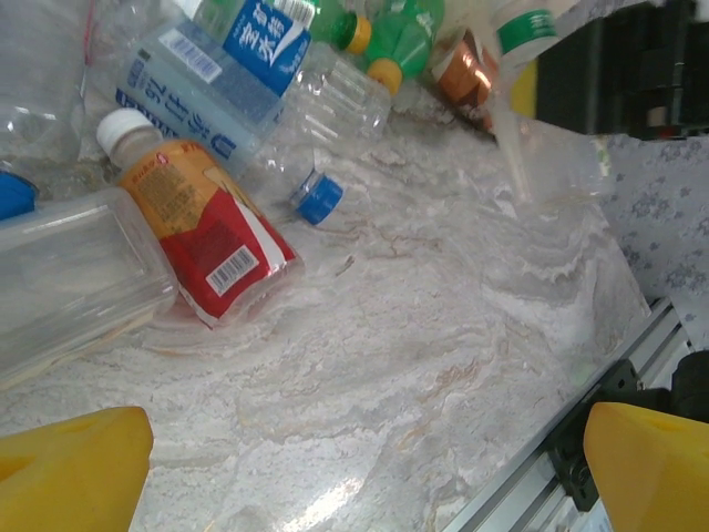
Q: If you stuck a marker halfway between the loose blue cap located at (319,198) and the red-labelled bottle located at (205,233), which side of the marker would the loose blue cap located at (319,198) be on, right or left?
A: right
Q: Which way in the image would the loose blue cap located at (319,198) need to slide to cover the red-labelled bottle located at (205,233), left or right?
A: left
